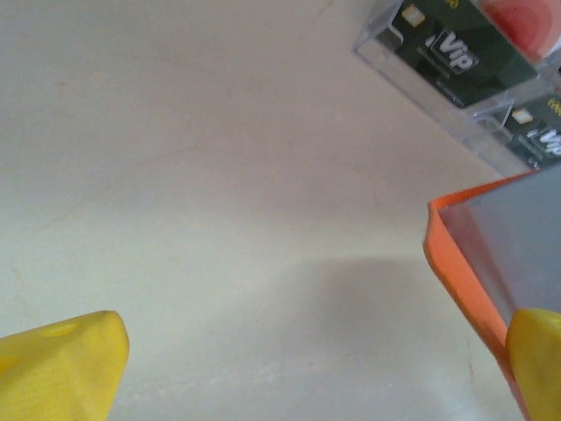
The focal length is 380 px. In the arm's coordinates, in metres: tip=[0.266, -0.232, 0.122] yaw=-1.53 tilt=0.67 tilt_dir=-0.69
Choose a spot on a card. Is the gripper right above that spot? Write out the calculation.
Card: at (438, 34)
Spot straight below the gripper: (215, 266)
Offset right in the picture ≈ 0.116 m
Offset up in the picture ≈ 0.123 m
Picture right, in the arm's axes = (cos(yaw), sin(yaw)) = (cos(-1.53), sin(-1.53)) = (0.041, -0.999)
Picture up, in the arm's axes = (-sin(yaw), cos(yaw)) = (0.999, 0.041)
Move = offset right * picture right + offset up * picture up = 0.116 * (0.041, -0.999) + 0.123 * (0.999, 0.041) = (0.128, -0.111) m
Target = tip + move = (0.266, -0.232) + (0.128, -0.111) = (0.394, -0.343) m
Distance to move = sqrt(0.128^2 + (-0.111)^2) = 0.169 m
Lined up (within 0.02 m)? 0.169 >= 0.02, so no
